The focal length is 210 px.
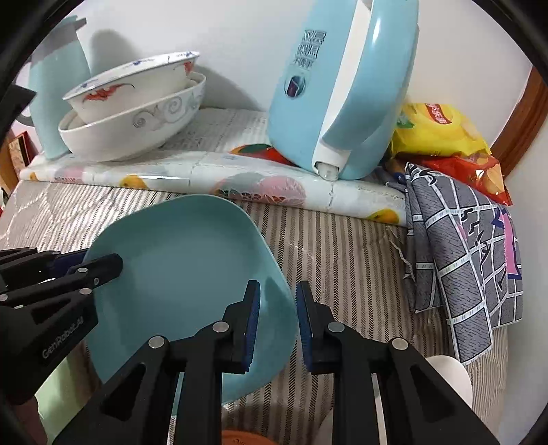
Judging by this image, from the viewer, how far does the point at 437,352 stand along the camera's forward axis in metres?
0.136

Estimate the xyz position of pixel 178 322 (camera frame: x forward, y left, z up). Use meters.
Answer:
(0.124, 0.069, -0.062)

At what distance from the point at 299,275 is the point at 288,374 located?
0.077 m

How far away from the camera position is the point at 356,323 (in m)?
0.147

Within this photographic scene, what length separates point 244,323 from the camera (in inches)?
3.16

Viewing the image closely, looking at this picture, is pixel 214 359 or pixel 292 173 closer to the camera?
pixel 214 359

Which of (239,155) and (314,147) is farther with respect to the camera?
(239,155)

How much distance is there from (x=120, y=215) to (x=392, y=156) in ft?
1.036

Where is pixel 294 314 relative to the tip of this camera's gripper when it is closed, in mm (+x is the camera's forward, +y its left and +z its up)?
(-11, -9, -12)

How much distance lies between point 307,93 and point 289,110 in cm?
2.8

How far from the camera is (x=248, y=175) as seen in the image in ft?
0.565

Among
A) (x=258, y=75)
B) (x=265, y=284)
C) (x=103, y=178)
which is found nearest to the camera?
(x=265, y=284)

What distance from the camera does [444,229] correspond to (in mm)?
134

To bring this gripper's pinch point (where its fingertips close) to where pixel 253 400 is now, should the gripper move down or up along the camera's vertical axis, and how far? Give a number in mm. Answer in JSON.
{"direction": "down", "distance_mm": 75}

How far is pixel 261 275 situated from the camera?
0.143 metres

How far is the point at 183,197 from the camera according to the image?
0.491 ft

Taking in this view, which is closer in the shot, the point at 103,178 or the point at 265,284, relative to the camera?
the point at 265,284

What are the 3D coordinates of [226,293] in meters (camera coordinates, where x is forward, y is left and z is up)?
(0.140, 0.036, -0.042)

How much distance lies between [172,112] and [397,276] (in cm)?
26.5

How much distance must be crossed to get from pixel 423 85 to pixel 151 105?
383 mm

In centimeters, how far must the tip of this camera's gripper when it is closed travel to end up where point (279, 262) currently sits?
3.8

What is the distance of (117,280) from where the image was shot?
12.4cm

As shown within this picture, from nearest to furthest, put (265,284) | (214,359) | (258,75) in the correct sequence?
(214,359)
(265,284)
(258,75)

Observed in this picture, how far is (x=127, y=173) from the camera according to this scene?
0.161 m

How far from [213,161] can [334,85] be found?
0.126m

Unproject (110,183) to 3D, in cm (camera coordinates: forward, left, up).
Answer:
(16.4, 17.6, 5.2)

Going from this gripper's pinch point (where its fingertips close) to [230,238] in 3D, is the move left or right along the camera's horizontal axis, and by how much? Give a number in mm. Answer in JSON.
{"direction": "left", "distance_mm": 37}
